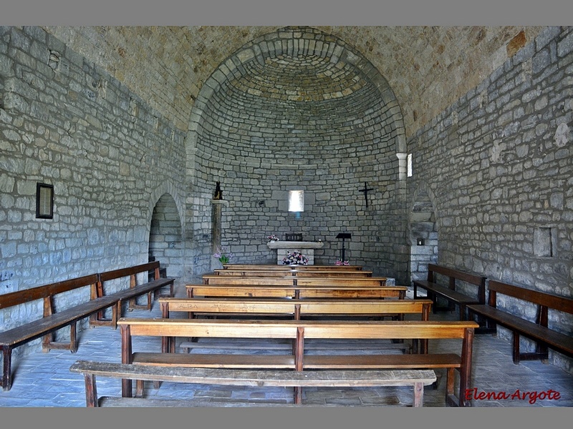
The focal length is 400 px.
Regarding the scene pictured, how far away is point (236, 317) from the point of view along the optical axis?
20.1 ft

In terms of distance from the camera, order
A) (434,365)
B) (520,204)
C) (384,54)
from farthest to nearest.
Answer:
(384,54)
(520,204)
(434,365)

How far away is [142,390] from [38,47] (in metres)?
4.06

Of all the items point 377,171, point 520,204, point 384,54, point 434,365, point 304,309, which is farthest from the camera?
point 377,171

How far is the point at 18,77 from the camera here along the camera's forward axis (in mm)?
4402

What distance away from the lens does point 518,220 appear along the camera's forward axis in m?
5.18

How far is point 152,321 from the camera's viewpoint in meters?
3.27

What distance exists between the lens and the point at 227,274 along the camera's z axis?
6.99 metres

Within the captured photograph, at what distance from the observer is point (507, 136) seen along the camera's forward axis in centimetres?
549

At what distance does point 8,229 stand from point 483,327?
605 cm

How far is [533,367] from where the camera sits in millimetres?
4285

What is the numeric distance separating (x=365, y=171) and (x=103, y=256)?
784 centimetres

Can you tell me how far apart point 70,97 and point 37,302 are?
2702 mm

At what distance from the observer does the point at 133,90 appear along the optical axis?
720 centimetres

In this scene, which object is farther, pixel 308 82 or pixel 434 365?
pixel 308 82

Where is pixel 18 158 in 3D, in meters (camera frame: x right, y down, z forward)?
(-2.96, -0.62, 4.43)

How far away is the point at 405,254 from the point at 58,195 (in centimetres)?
770

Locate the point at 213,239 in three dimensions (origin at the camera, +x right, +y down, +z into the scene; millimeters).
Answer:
(-2080, 700, 11367)

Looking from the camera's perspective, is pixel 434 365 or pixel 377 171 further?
pixel 377 171

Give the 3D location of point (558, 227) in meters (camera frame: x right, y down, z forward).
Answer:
(3.00, 0.15, 4.43)

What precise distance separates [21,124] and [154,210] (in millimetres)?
5380

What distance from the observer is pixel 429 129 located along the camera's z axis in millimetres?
8570

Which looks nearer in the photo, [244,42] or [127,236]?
[127,236]
